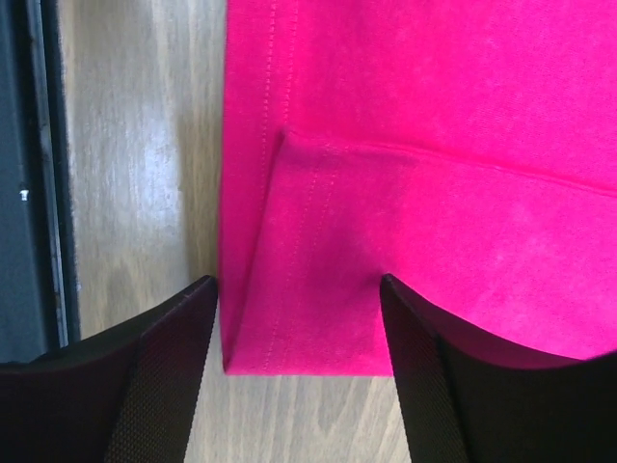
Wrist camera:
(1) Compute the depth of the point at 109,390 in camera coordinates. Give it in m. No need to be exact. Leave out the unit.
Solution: 0.07
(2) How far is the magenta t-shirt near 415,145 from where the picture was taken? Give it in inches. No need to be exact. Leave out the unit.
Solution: 5
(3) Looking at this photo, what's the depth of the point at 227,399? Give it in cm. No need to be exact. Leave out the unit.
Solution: 18
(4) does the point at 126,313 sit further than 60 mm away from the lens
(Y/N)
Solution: Y
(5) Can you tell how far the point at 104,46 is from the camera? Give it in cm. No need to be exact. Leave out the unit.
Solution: 12
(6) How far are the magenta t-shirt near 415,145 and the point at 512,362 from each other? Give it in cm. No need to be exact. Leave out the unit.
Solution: 9
